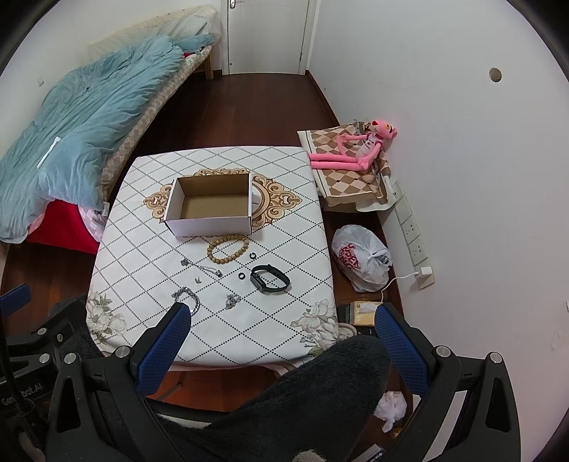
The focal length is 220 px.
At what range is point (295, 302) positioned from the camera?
0.418m

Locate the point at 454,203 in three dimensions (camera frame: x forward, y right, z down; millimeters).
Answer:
(507, 520, -116)

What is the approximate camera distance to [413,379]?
63 millimetres

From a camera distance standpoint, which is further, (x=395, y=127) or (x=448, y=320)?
(x=395, y=127)

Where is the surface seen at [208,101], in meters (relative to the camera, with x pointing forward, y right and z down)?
(1.570, -0.652, -1.241)

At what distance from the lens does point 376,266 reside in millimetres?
791

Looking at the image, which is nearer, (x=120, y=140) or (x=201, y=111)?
(x=120, y=140)

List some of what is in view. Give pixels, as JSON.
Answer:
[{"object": "chain", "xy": [189, 298]}]

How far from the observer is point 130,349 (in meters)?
0.063

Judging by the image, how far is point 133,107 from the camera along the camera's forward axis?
62.0 cm

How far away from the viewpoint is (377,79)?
777 mm

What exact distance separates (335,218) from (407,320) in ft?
1.878

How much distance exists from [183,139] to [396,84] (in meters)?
1.328

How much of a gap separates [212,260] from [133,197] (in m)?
0.325

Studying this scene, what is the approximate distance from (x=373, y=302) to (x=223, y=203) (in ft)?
2.166

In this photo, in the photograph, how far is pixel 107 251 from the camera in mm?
423

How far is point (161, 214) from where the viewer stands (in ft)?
1.595

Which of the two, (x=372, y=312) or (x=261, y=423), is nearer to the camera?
(x=261, y=423)
